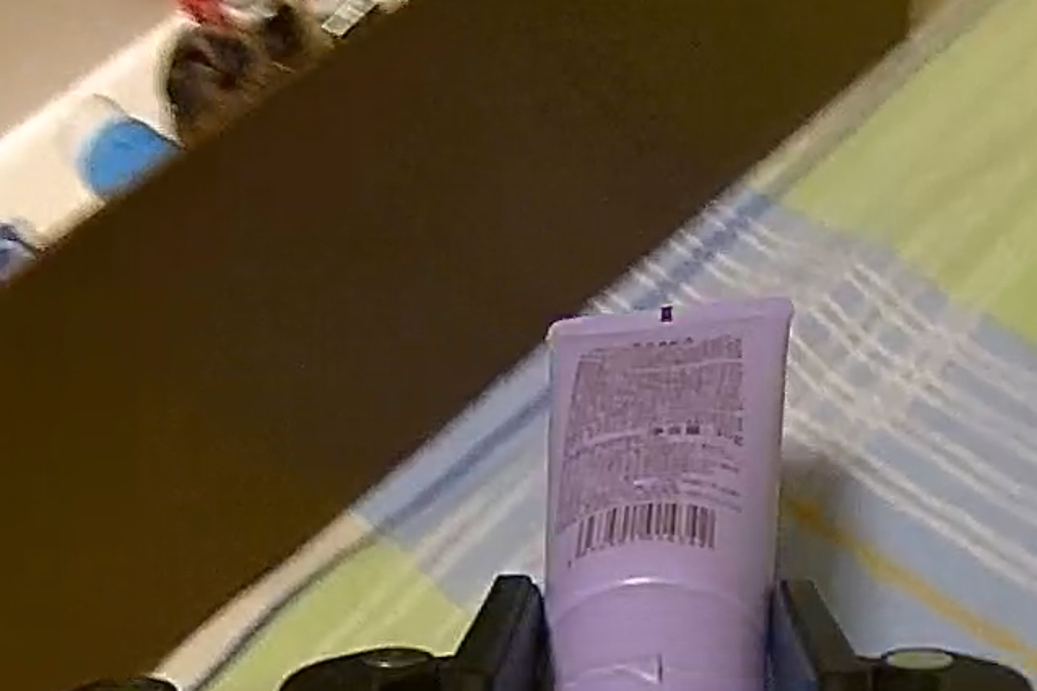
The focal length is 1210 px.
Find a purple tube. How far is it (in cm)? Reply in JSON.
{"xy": [672, 399], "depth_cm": 17.7}
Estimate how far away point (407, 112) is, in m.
0.241
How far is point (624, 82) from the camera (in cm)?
28.5
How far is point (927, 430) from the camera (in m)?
0.286
